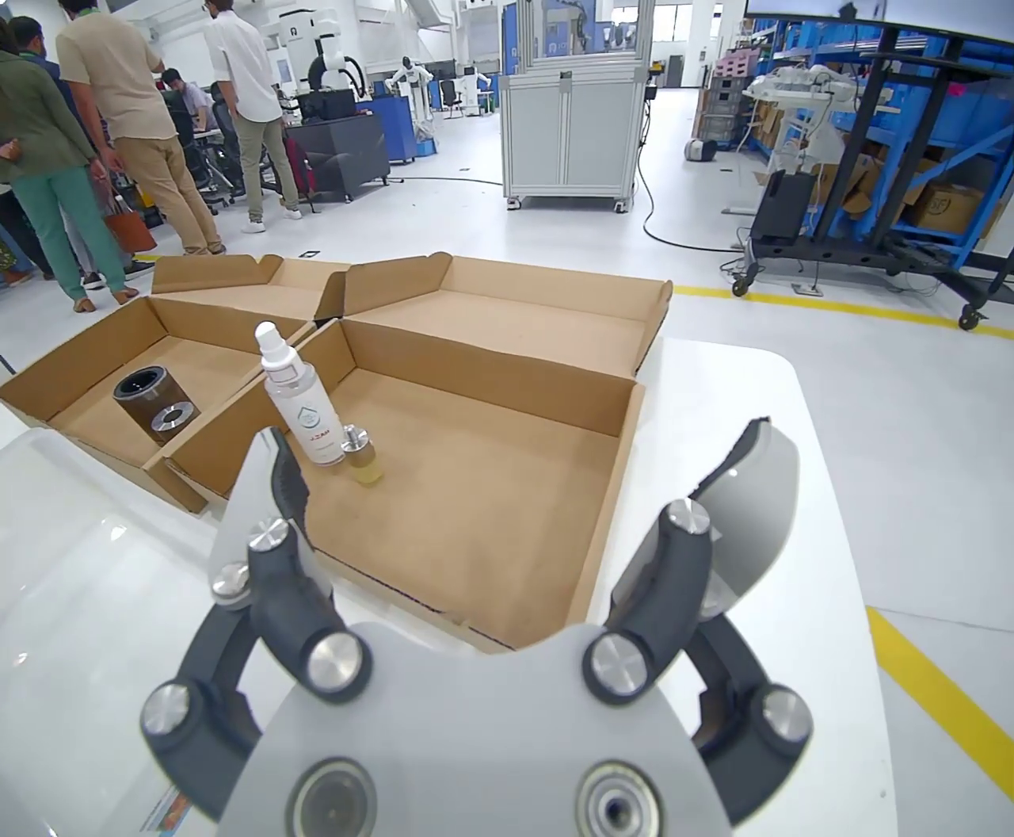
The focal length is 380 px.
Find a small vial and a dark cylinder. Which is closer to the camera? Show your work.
Small vial: at (360, 456), depth ≈ 31.2 cm
Dark cylinder: at (147, 402), depth ≈ 34.8 cm
Comparison: 31.2 < 34.8
Closer to the camera: small vial
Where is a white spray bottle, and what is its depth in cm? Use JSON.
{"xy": [296, 395], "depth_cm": 29.6}
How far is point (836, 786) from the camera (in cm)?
16.5
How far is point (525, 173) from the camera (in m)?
2.56
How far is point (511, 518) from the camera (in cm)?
30.0
